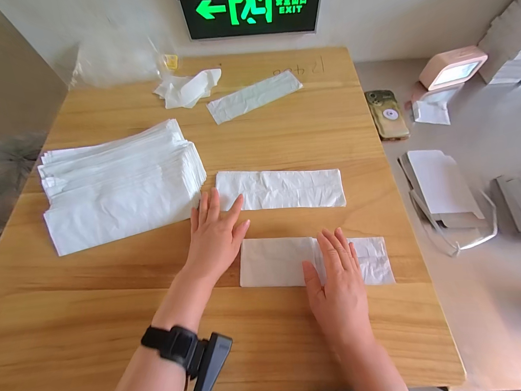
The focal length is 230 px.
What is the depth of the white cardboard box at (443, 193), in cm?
48.1
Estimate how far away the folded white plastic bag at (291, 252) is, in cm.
38.9
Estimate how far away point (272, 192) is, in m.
0.449
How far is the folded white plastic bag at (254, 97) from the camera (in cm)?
56.9
